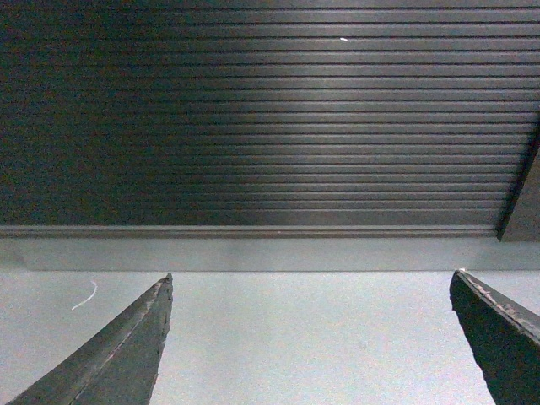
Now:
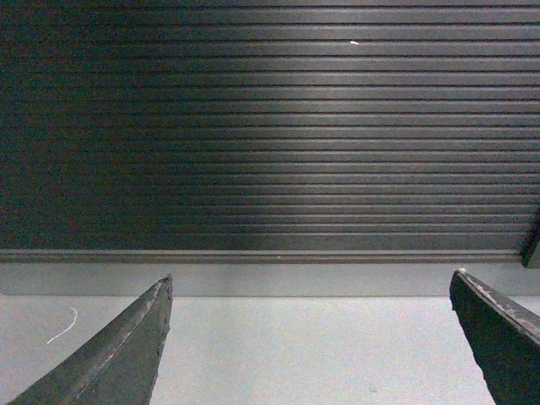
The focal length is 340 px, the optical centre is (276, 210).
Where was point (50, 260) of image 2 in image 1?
[70, 235]
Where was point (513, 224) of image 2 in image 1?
[490, 201]
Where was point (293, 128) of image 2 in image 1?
[291, 113]
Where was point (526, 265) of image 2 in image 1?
[500, 239]
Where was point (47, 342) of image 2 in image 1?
[68, 309]
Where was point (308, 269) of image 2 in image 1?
[305, 245]
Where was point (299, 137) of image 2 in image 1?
[297, 121]
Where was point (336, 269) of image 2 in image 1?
[331, 245]
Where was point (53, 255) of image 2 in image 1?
[73, 230]
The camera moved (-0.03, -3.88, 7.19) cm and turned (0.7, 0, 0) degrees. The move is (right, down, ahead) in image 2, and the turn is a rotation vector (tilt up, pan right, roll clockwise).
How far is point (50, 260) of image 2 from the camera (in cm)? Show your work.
Same point in image 1: (70, 235)
Lens distortion: small
With the camera's turn undone = (70, 235) rotated by (-0.7, 0, 0) degrees = (70, 239)
Disparity in y = 239 − 260 = -21 px
Pixels from centre = 239 − 210 = 29 px
Depth = (focal length × move down − pixels from centre × move ahead) ÷ disparity = (340 × (-3.88) − 29 × 7.19) ÷ (-21) = (-1319.2 − 208.51) ÷ (-21) = -1527.71 ÷ (-21) = 72.7 cm
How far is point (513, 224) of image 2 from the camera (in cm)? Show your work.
Same point in image 1: (490, 201)
Lens distortion: small
With the camera's turn undone = (490, 201) rotated by (-0.7, 0, 0) degrees = (490, 205)
Disparity in x = 490 − 513 = -23 px
Pixels from centre = 490 − 276 = 214 px
Depth = (focal length × move right − pixels from centre × move ahead) ÷ disparity = (340 × (-0.03) − 214 × 7.19) ÷ (-23) = (-10.2 − 1538.66) ÷ (-23) = -1548.86 ÷ (-23) = 67.3 cm
